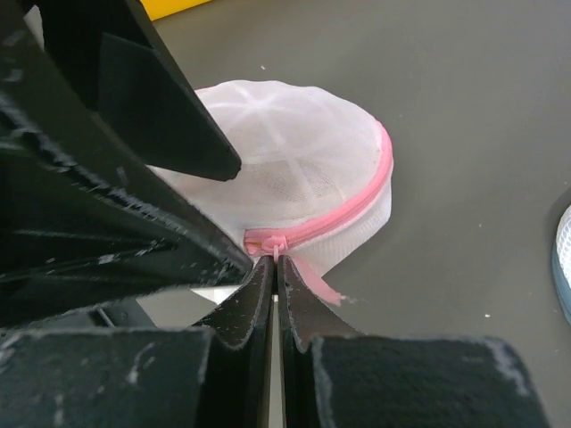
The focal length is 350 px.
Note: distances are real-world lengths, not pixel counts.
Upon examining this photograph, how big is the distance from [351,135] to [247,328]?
12.5cm

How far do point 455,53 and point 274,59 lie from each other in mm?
157

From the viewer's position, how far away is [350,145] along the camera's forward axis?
0.562 ft

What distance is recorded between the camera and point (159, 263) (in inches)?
4.21

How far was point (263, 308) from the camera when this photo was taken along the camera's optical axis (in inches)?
3.50

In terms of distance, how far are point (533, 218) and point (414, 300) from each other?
4.23 inches

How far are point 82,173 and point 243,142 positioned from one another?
11.1cm

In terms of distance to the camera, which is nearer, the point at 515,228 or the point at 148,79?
the point at 148,79

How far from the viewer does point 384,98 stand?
295 mm

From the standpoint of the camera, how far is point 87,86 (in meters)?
0.12

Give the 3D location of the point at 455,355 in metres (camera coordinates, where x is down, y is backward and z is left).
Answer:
(0.013, -0.032, -0.016)

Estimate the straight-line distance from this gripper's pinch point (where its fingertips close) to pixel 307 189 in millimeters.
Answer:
36

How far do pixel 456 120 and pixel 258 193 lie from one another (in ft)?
0.68

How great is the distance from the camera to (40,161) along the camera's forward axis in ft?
0.23

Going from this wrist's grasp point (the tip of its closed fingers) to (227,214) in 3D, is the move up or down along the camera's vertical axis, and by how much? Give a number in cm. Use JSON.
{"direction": "up", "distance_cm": 2.1}

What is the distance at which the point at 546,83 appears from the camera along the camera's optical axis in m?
0.27

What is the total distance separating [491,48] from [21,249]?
1.129 feet

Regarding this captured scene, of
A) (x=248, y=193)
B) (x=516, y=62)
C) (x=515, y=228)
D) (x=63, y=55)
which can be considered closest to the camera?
(x=63, y=55)

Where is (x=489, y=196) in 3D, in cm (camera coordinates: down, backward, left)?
(-1.6, -26.5, -15.6)

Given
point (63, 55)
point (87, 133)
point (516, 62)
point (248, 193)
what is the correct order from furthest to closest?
point (516, 62)
point (248, 193)
point (63, 55)
point (87, 133)

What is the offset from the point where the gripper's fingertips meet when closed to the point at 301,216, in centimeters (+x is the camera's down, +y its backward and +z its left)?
(-2.0, -0.1, -1.0)

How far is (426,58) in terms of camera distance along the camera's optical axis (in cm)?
29.5

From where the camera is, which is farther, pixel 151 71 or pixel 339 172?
pixel 339 172

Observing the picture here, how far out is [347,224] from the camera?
0.525 feet

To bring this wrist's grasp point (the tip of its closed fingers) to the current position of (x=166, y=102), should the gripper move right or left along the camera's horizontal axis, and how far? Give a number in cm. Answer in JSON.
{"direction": "left", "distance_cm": 4.2}

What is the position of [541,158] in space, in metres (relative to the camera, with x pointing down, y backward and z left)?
(-0.045, -0.264, -0.195)
